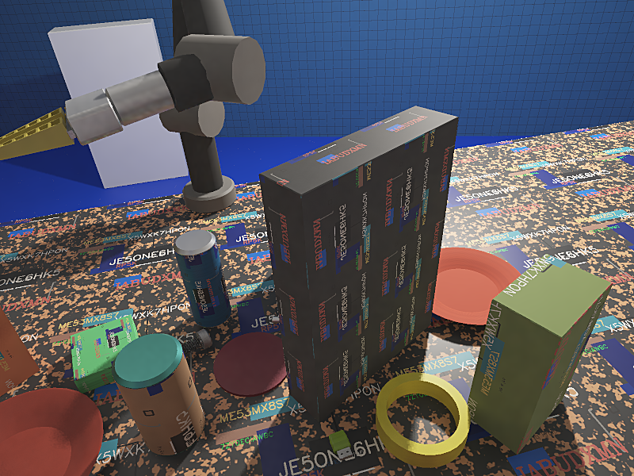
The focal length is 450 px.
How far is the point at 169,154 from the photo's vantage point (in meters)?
2.31

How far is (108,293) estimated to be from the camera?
694mm

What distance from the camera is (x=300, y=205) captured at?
0.34 meters

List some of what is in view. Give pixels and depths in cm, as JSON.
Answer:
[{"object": "plug", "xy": [341, 444], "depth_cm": 46.7}, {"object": "box", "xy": [99, 351], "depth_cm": 56.2}, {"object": "coaster", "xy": [250, 365], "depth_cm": 56.2}]

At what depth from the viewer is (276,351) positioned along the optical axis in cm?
57.7

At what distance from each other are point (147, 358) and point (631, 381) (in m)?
0.54

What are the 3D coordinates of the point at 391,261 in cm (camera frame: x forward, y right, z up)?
(46.2, 7.6, -2.4)

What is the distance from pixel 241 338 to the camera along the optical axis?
599 mm

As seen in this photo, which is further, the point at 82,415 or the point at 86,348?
the point at 86,348

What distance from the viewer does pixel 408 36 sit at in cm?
236.8

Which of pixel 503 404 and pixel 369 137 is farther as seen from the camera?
pixel 503 404

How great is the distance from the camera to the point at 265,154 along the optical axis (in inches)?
101.50

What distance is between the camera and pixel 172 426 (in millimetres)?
446

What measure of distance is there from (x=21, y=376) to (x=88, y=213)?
16.18 inches

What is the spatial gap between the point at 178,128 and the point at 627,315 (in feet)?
2.46

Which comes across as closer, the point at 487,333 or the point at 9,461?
the point at 487,333

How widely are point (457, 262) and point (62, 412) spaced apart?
1.860 feet

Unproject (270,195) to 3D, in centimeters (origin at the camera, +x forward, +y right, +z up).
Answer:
(36.3, -3.8, 3.4)
